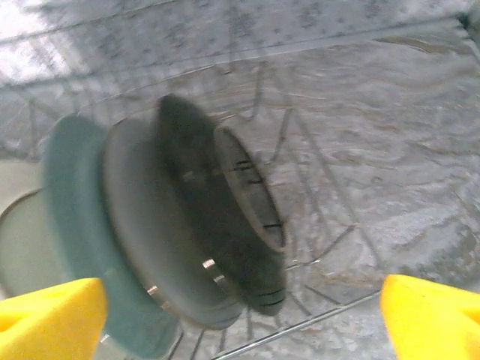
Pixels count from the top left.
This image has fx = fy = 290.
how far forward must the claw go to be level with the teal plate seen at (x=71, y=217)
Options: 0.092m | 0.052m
0.092m
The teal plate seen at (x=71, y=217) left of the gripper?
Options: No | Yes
Yes
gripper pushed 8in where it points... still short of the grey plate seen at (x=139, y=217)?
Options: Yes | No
No
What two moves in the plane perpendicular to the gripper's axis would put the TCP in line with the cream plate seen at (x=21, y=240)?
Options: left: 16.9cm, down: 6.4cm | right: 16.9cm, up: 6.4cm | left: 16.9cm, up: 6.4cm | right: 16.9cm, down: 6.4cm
left: 16.9cm, down: 6.4cm
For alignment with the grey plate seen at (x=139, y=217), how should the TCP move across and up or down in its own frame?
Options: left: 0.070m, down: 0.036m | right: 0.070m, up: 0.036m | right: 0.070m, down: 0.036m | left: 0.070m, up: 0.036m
left: 0.070m, down: 0.036m
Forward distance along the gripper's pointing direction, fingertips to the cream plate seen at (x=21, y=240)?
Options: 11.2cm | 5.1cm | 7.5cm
11.2cm
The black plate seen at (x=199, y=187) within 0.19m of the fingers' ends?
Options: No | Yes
Yes
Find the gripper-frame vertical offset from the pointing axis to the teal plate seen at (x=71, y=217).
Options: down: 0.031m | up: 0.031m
down: 0.031m
